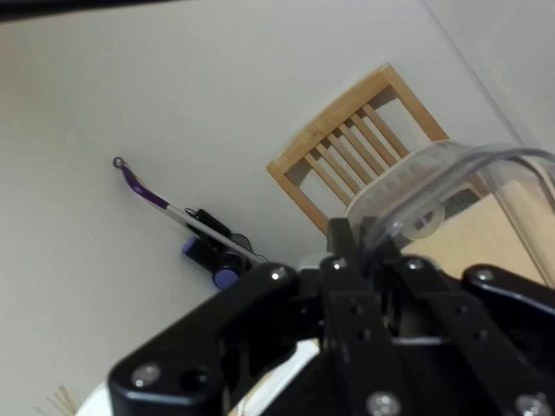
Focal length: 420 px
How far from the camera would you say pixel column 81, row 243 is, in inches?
43.4
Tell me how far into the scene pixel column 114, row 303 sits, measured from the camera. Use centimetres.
107.1
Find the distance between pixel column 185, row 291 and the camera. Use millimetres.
1293
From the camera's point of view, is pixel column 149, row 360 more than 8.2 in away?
no
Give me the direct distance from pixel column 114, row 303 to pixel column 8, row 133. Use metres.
0.543
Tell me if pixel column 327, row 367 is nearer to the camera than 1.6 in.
no
